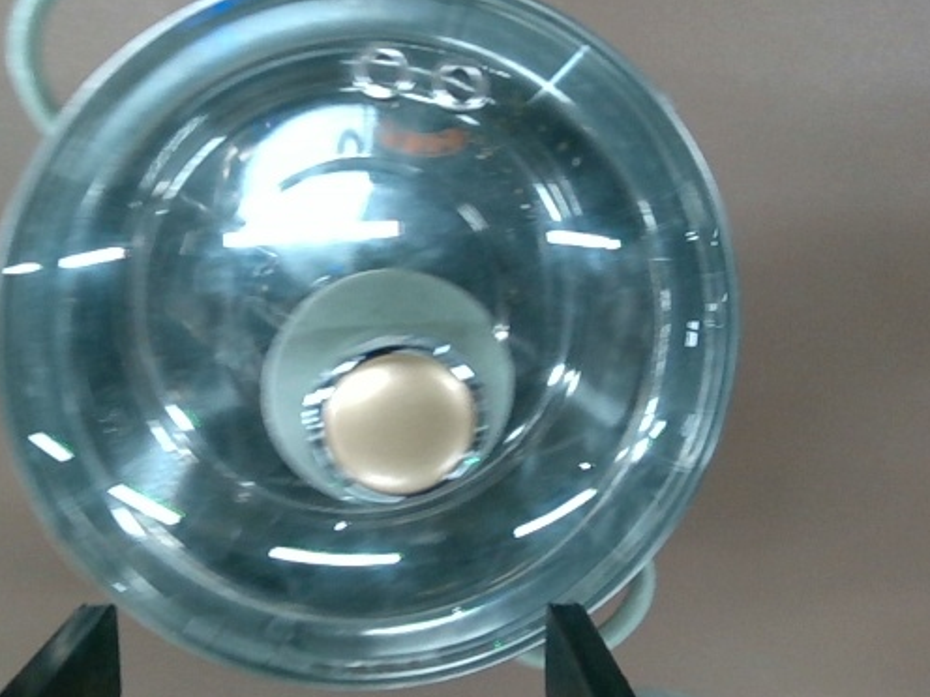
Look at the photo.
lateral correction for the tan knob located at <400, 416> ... right
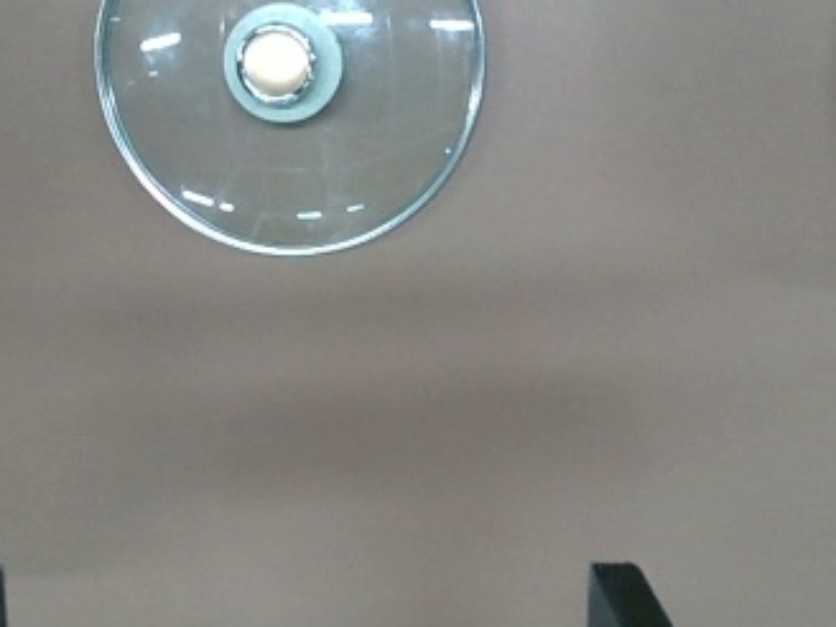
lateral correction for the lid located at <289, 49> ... left
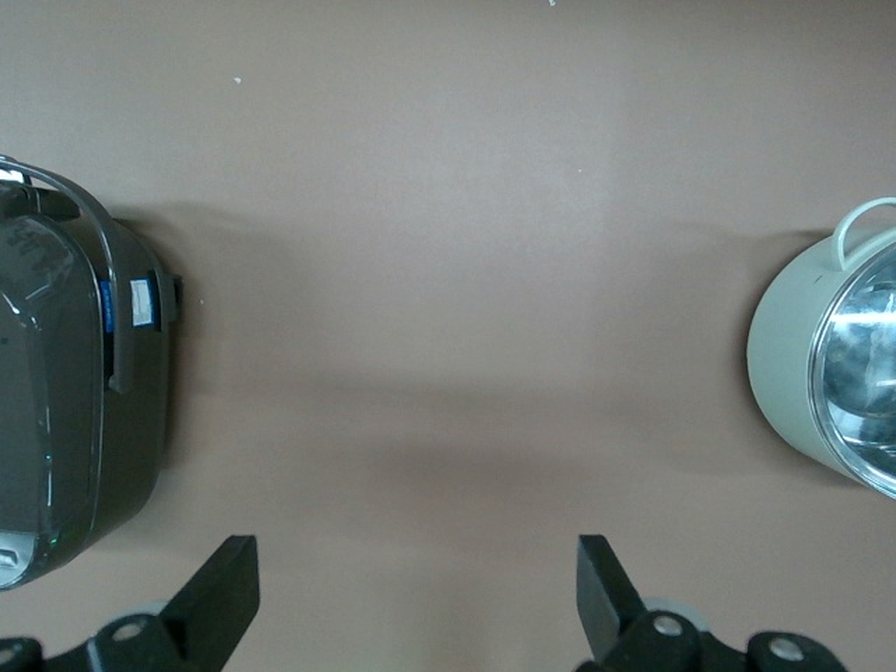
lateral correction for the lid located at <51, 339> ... left
